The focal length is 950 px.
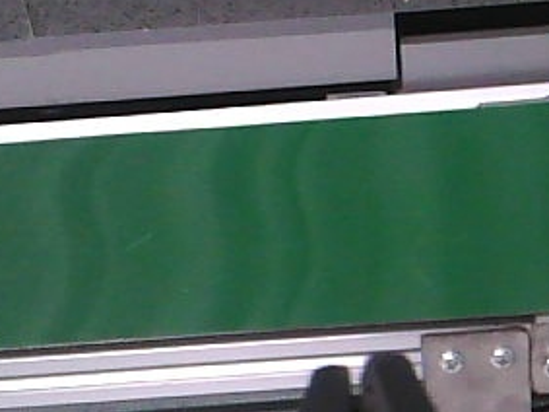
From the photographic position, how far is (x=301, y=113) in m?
0.600

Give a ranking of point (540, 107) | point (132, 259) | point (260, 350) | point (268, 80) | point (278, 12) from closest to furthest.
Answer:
1. point (260, 350)
2. point (132, 259)
3. point (540, 107)
4. point (278, 12)
5. point (268, 80)

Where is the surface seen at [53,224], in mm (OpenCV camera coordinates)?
(-84, 7, 374)

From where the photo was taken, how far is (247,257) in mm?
338

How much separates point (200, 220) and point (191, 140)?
0.066 m

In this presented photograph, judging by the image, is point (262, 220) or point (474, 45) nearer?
point (262, 220)

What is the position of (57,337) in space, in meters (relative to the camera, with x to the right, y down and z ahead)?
(-0.068, 0.041, 0.312)

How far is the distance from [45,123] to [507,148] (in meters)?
0.352

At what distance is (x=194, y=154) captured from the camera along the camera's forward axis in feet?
1.340

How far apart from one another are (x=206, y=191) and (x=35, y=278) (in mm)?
75

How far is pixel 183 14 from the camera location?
581 millimetres

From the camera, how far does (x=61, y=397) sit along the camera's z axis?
0.313 m

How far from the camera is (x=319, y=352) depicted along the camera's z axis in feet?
0.981

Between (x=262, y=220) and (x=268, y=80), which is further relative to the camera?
(x=268, y=80)

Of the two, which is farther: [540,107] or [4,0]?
[4,0]

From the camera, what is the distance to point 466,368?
0.968 feet

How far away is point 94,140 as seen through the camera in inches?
16.94

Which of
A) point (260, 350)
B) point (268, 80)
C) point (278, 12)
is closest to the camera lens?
point (260, 350)

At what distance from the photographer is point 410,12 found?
23.18 inches

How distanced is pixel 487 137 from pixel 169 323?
160mm

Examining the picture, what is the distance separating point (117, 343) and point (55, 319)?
0.026 m

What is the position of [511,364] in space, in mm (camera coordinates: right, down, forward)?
(73, 49, 292)

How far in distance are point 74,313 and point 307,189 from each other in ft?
0.335
